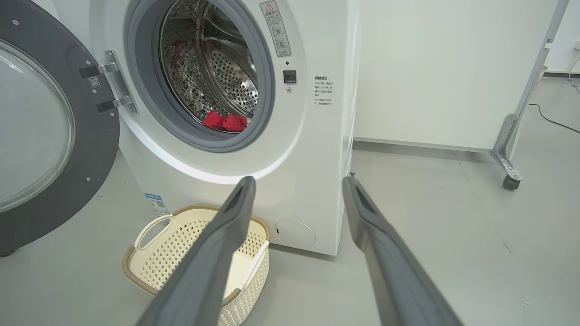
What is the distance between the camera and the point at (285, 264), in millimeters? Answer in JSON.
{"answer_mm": 550}
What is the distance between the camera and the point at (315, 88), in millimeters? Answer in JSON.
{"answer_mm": 334}
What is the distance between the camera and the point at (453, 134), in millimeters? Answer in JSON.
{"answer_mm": 847}
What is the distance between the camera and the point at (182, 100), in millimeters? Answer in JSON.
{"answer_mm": 546}
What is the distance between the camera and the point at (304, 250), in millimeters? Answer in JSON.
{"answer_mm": 579}
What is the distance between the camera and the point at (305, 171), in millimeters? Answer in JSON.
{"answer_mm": 421}
